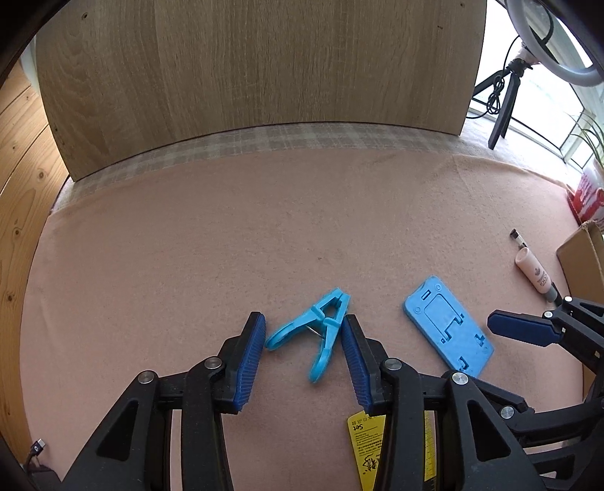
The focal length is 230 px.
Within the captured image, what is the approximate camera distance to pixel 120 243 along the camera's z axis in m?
0.145

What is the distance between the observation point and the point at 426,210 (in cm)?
17.3

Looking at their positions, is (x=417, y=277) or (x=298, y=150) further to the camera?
(x=298, y=150)

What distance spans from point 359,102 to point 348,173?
0.353 feet

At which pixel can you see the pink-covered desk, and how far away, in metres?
(264, 234), 0.153 metres

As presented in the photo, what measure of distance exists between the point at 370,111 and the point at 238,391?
280 mm

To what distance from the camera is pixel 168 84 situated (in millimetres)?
150

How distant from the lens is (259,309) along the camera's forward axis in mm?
130

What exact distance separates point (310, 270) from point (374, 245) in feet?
0.157

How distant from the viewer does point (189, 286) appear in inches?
5.27

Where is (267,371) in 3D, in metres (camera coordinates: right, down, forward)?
(-0.020, 0.062, 0.114)

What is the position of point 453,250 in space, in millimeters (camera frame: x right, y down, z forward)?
(118, -5, 156)

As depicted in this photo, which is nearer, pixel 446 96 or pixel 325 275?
pixel 325 275

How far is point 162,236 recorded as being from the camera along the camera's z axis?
15.0 centimetres

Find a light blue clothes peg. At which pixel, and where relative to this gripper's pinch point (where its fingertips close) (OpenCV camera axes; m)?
[321, 332], offset (0.010, 0.006, -0.010)

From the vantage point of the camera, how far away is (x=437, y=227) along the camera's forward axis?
0.165 m

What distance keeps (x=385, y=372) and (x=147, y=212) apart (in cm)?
19.7

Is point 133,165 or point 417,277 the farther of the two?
point 133,165

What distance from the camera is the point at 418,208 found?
0.173 metres
